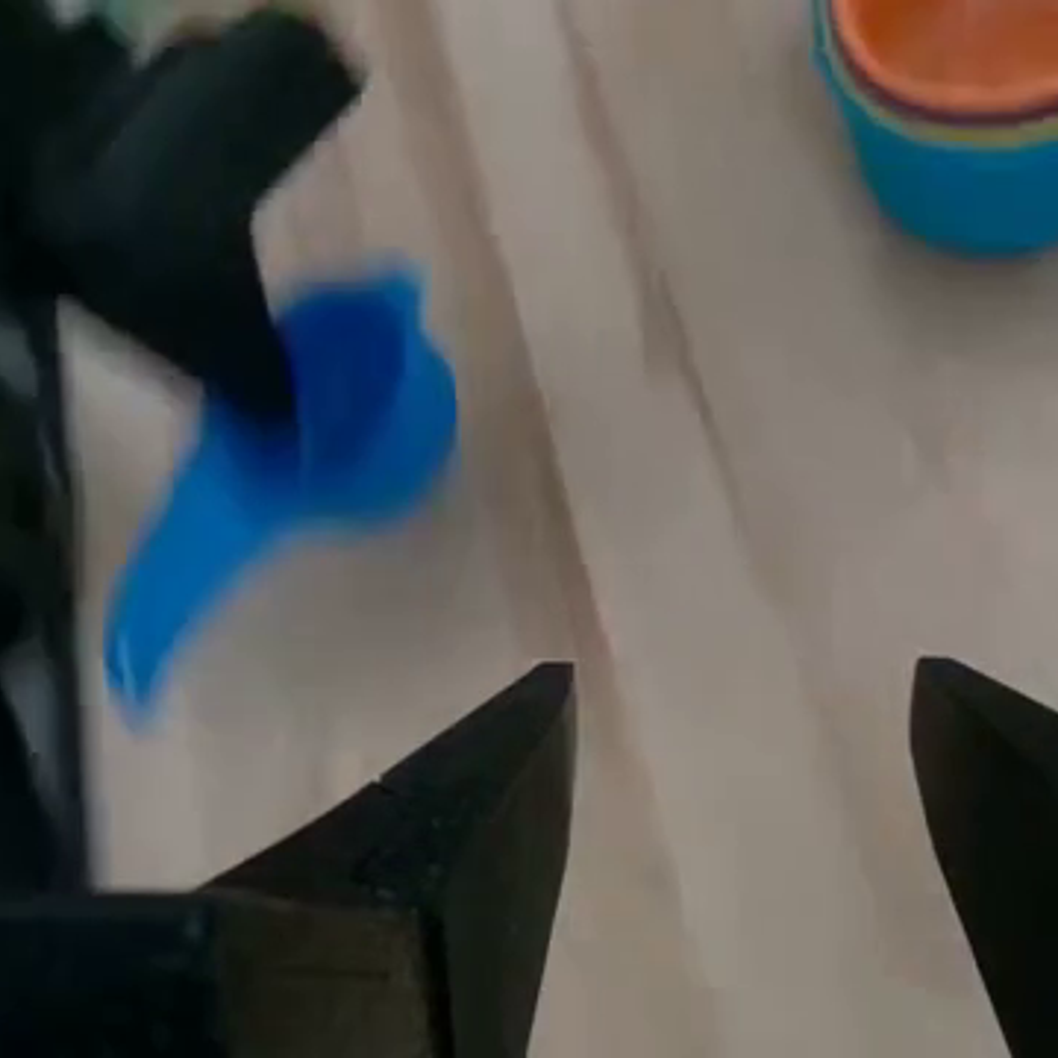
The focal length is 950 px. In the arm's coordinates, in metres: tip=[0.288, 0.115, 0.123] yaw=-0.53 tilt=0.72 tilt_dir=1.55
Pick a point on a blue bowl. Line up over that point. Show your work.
Blue bowl: pixel (985, 201)
Where the gripper would land: (910, 743)
Gap right in the picture ≈ 0.030 m
Gap up in the picture ≈ 0.121 m
Picture right, in the arm's axes = (cos(yaw), sin(yaw)) = (cos(-0.53), sin(-0.53)) = (0.863, -0.506)
Picture up, in the arm's axes = (-sin(yaw), cos(yaw)) = (0.506, 0.863)
Move = gap right * picture right + gap up * picture up = 0.030 * (0.863, -0.506) + 0.121 * (0.506, 0.863) = (0.087, 0.089) m
Goal = tip + move = (0.288, 0.115) + (0.087, 0.089) = (0.375, 0.204) m
Length of the move = sqrt(0.087^2 + 0.089^2) = 0.124 m
Lined up already (within 0.02 m)? 0.124 >= 0.02, so no
